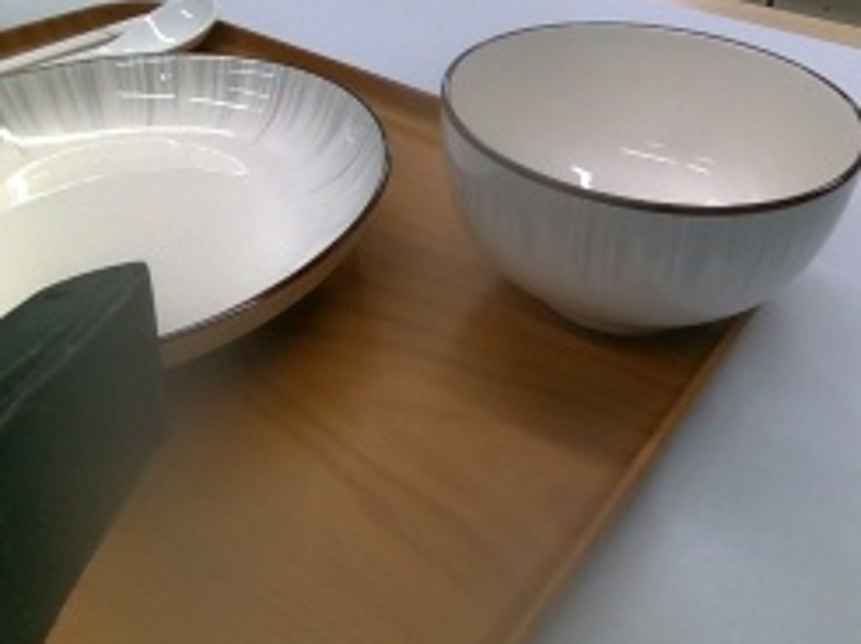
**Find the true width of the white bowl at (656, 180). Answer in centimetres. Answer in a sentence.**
The span of the white bowl at (656, 180) from edge to edge is 9.9 cm.

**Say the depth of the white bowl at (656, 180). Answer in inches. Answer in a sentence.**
From the lens, the white bowl at (656, 180) is about 10.5 in away.

